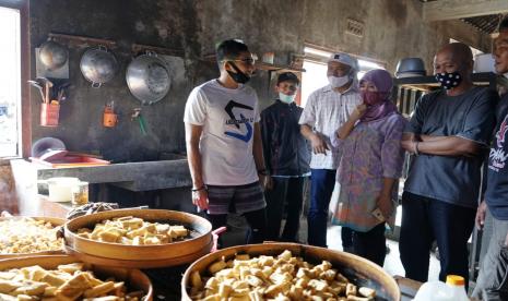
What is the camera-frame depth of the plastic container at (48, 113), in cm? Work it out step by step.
Edges: (50, 102), (50, 126)
Actual size across the line of sight ≈ 20.8 cm
Size in the image = 126 - 102 = 24 px
Focal length ≈ 390 px
Depth = focal length × actual size / size in the image = 390 × 20.8 / 24 = 338.0 cm
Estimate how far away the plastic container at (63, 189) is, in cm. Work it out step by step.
Edges: (47, 180), (79, 180)
Actual size across the line of sight ≈ 21.3 cm
Size in the image = 79 - 47 = 32 px
Depth = focal length × actual size / size in the image = 390 × 21.3 / 32 = 259.6 cm
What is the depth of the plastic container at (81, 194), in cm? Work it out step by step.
Edges: (79, 181), (79, 205)
Actual size across the line of sight ≈ 15.3 cm
Size in the image = 205 - 181 = 24 px
Depth = focal length × actual size / size in the image = 390 × 15.3 / 24 = 248.6 cm
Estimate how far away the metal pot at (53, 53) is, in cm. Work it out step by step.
Edges: (38, 54), (68, 54)
Actual size across the line of sight ≈ 26.0 cm
Size in the image = 68 - 38 = 30 px
Depth = focal length × actual size / size in the image = 390 × 26.0 / 30 = 338.0 cm
